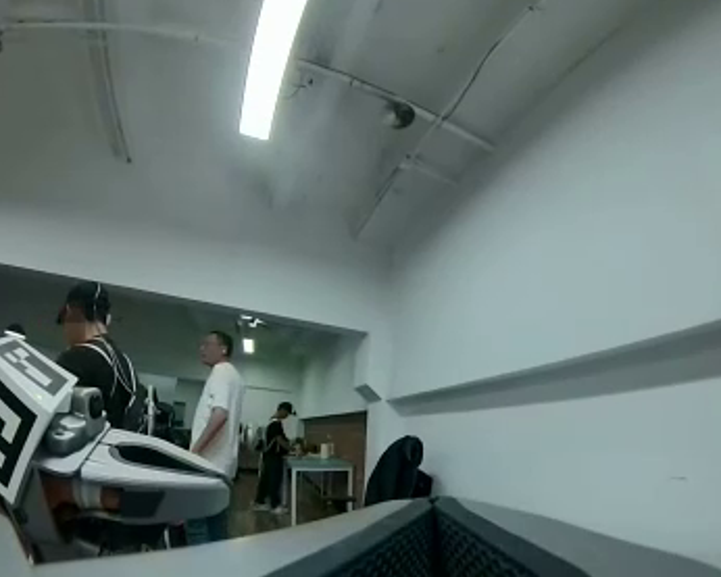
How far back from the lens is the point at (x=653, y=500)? About 63.6 cm
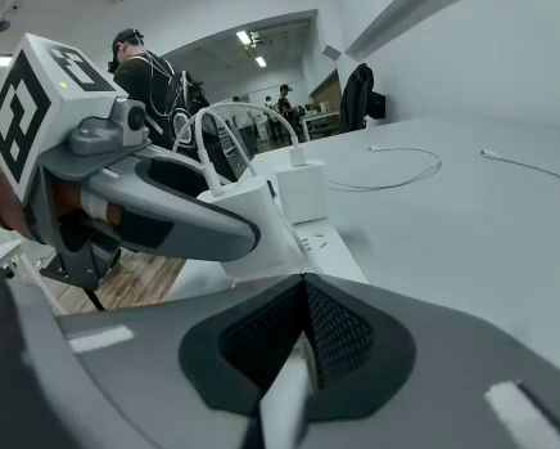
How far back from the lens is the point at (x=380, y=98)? About 138.1 cm
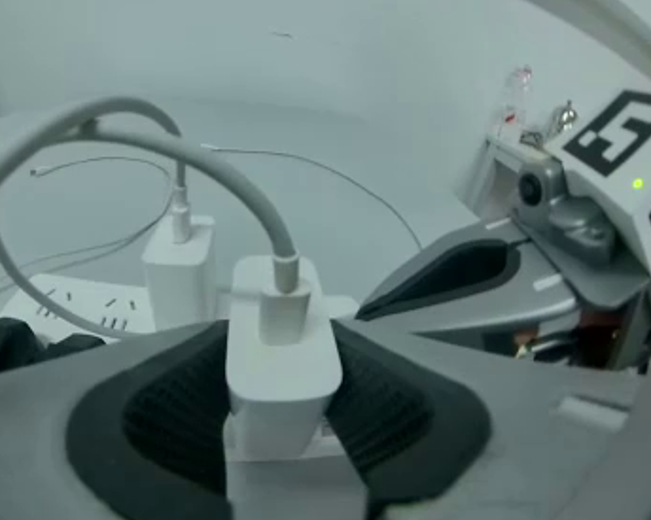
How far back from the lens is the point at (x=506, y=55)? About 85.3 cm
